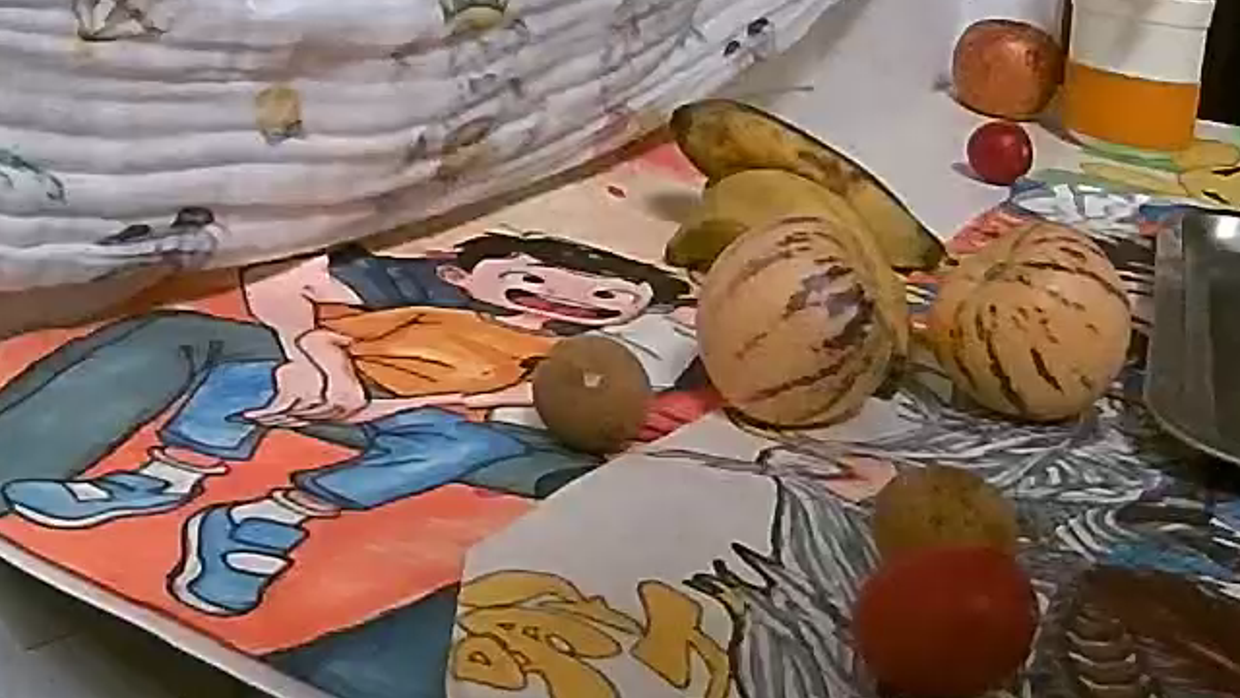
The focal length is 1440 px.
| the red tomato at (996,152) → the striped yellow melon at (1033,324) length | 33.1 cm |
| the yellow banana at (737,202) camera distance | 45.6 cm |
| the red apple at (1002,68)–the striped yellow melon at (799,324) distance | 54.5 cm |
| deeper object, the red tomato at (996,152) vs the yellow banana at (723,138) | the red tomato |
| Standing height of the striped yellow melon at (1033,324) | 4.7 cm |
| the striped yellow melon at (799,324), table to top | 4.8 cm |
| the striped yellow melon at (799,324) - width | 4.9 cm |
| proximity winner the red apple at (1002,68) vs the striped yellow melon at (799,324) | the striped yellow melon |
